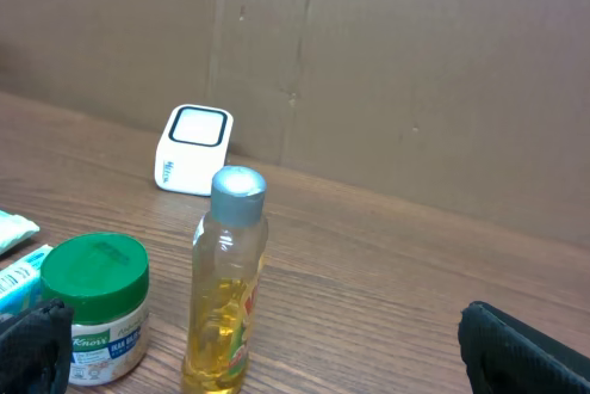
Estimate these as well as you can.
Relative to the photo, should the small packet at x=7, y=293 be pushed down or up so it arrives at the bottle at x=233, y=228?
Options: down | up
up
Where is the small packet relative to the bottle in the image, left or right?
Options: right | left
left
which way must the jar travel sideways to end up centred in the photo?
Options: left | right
right
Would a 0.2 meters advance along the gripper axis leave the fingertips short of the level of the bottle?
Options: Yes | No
No
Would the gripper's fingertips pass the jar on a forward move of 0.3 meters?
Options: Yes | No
Yes
